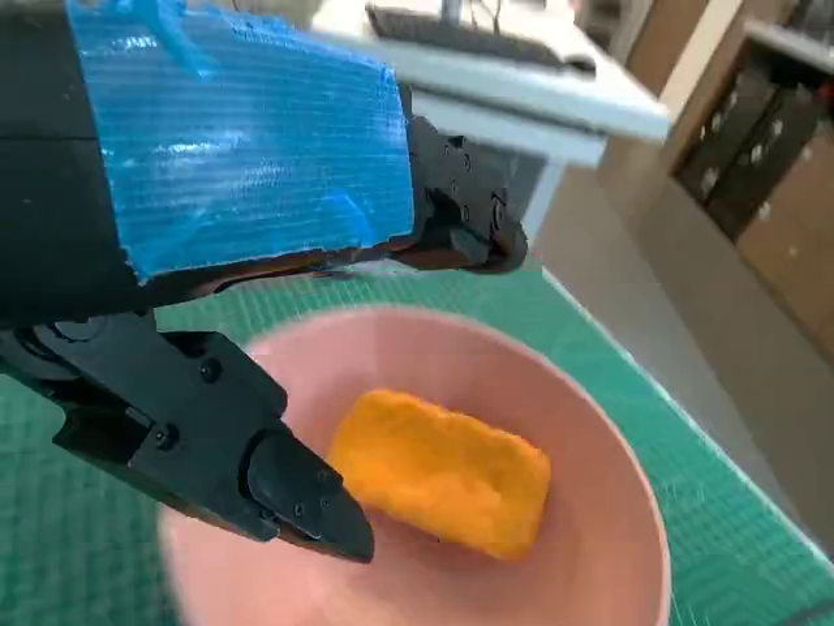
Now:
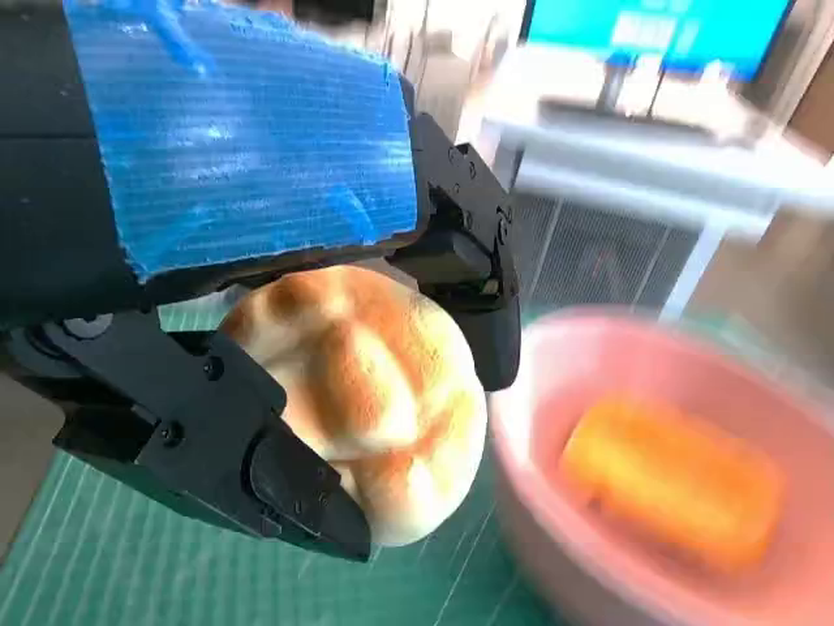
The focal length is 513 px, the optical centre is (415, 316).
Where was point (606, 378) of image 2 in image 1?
[384, 366]
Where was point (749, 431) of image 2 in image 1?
[526, 414]
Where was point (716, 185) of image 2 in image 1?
[555, 110]
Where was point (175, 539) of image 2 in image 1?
out of view
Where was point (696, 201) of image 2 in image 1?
[538, 126]
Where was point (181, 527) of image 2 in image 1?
out of view
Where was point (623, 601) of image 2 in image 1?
out of view
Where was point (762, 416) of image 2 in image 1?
[537, 400]
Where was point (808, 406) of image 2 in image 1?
[576, 390]
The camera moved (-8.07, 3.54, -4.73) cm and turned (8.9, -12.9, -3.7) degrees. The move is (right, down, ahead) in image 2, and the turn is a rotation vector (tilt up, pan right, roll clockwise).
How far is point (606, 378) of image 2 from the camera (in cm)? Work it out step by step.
In image 1: (384, 366)
Lens distortion: small
Corrected for the turn = (384, 366) rotated by (-8.9, 12.9, 3.7) degrees = (495, 451)
Shift in x = 495 − 606 = -111 px
Pixels from centre = 495 − 415 = 80 px
Depth = (focal length × move right − pixels from centre × move ahead) ÷ shift = (513 × (-8.07) − 80 × (-4.73)) ÷ (-111) = (-4139.91 − (-378.4)) ÷ (-111) = -3761.51 ÷ (-111) = 33.9 cm
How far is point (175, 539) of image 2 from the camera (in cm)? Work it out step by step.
In image 1: out of view, so can't triangulate
Depth ≈ 25.3 cm
